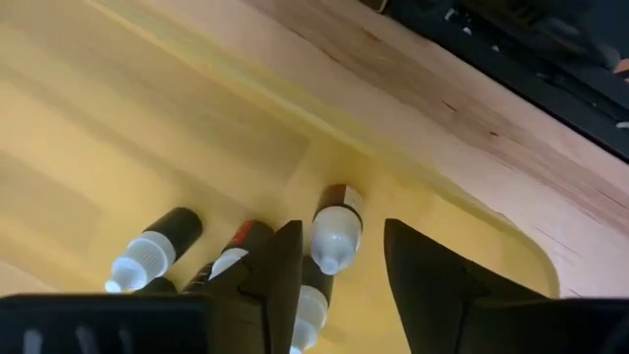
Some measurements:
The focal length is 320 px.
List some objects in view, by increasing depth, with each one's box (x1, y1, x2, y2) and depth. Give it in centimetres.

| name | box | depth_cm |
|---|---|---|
| black plastic device | [361, 0, 629, 162] | 11.0 |
| small dropper bottle | [311, 184, 363, 275] | 11.2 |
| small dropper bottle | [290, 256, 333, 354] | 11.8 |
| small dropper bottle | [105, 207, 202, 293] | 12.1 |
| small dropper bottle | [209, 220, 274, 279] | 13.7 |
| yellow translucent tray | [0, 0, 558, 350] | 14.2 |
| small dropper bottle | [135, 276, 177, 295] | 16.5 |

